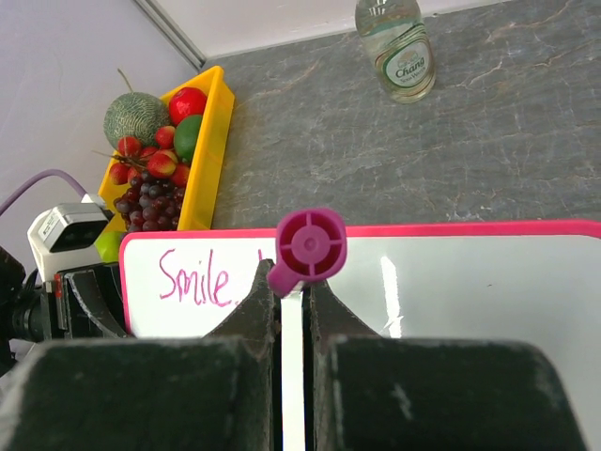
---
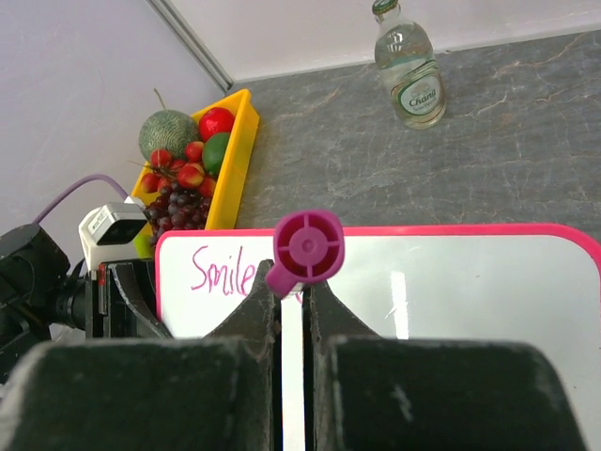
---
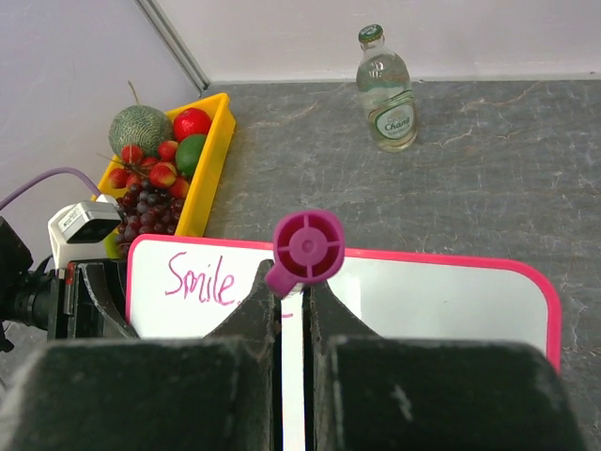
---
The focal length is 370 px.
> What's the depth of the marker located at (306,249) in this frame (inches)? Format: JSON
{"answer_in": 3.4}
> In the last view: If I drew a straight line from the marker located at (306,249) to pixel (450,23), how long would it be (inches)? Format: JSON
{"answer_in": 22.7}
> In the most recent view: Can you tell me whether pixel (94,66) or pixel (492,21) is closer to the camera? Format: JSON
{"answer": "pixel (492,21)"}
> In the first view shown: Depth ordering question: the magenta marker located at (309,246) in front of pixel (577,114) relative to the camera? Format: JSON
{"answer": true}
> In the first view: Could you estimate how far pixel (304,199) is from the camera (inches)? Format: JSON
{"answer_in": 18.4}
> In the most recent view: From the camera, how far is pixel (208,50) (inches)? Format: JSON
{"answer_in": 32.8}
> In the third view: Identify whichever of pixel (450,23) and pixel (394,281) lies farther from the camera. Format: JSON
{"answer": "pixel (450,23)"}
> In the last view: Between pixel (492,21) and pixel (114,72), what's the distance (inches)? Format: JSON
{"answer_in": 27.9}
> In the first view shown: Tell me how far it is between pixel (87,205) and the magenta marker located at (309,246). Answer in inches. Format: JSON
{"answer_in": 12.4}
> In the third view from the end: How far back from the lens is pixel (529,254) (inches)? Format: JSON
{"answer_in": 5.8}
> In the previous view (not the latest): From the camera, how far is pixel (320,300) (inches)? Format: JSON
{"answer_in": 4.4}
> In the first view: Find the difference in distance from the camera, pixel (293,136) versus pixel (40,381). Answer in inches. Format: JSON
{"answer_in": 19.8}
